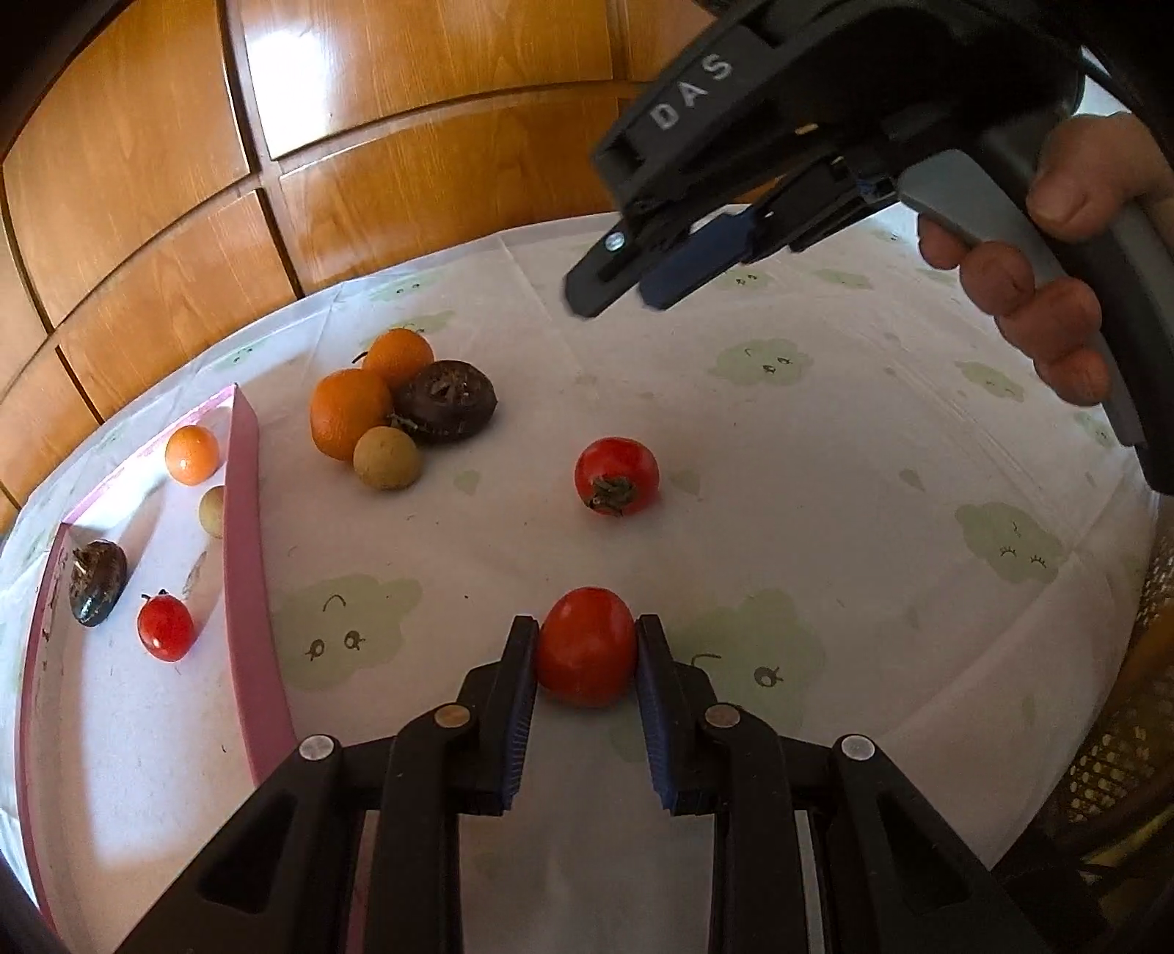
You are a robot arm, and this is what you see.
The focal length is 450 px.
From the camera's viewpoint, should the beige fruit at <389, 461> be moved left or right to close the sideways gap to the tomato at <585, 657>?
[A] left
[B] right
[B]

Supposing the image were spun a quarter turn four times, would the beige fruit at <389, 461> lie to the left or right of the tomato at <585, 657>?
[A] right
[B] left
[B]

If the rule is 'grab the tomato at <585, 657> unless it is closer to the camera than the dark fruit at <450, 402>', should the tomato at <585, 657> be grabbed?
[A] no
[B] yes
[A]

If the tomato at <585, 657> and the dark fruit at <450, 402> were lined up directly in front of the lens without changing how far each is from it, which would stay fully visible, the dark fruit at <450, 402> or the tomato at <585, 657>?
[A] the dark fruit
[B] the tomato
[B]

If the items were numbered upward starting from the bottom of the picture, which of the tomato at <585, 657> or the beige fruit at <389, 461> gets the larger number?
[A] the tomato
[B] the beige fruit
[B]

